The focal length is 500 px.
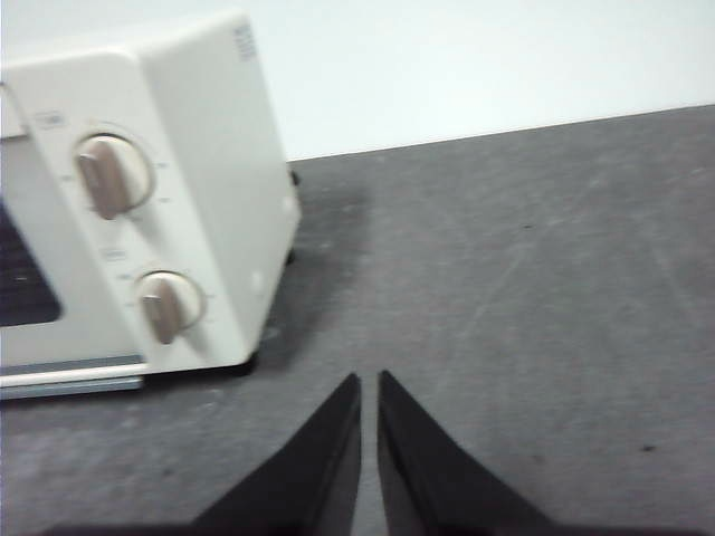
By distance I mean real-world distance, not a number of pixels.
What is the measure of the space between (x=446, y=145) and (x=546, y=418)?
0.485m

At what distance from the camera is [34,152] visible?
0.239 metres

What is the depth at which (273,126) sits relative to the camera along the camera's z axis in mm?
409

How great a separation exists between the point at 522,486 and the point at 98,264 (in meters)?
0.243

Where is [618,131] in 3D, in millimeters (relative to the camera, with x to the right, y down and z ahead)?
(320, -172, 644)

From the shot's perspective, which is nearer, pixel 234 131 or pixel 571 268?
pixel 234 131

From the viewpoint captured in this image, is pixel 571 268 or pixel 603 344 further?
pixel 571 268

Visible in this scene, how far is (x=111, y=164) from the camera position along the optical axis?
23.1 centimetres

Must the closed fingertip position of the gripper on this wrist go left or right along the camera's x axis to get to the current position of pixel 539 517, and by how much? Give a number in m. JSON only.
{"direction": "right", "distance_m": 0.022}

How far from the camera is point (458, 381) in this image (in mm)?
305

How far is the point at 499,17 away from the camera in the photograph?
0.622 metres

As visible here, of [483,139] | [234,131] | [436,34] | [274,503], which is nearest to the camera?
[274,503]

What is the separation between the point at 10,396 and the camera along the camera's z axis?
1.066 feet

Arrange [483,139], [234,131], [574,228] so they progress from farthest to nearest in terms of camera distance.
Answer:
[483,139] → [574,228] → [234,131]

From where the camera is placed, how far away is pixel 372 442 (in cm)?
27.5

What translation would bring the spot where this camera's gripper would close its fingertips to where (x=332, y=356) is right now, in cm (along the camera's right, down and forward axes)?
(-2.4, 3.2, 21.8)

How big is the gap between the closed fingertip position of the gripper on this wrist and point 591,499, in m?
0.166

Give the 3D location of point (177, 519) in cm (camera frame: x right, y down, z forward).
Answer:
(-9.4, 12.6, 25.1)

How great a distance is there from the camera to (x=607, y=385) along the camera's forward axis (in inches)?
11.27

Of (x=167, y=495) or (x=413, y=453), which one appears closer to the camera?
(x=413, y=453)

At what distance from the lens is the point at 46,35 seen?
64.5cm

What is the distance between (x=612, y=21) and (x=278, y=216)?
50.5cm

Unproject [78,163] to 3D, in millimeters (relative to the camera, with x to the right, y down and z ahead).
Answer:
(-127, -45, 223)

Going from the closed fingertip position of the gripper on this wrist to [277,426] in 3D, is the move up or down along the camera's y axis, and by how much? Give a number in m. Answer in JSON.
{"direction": "down", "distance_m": 0.064}

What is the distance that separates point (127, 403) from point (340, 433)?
0.948 feet

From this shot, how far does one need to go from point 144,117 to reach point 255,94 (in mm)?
154

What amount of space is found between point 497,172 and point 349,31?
261 mm
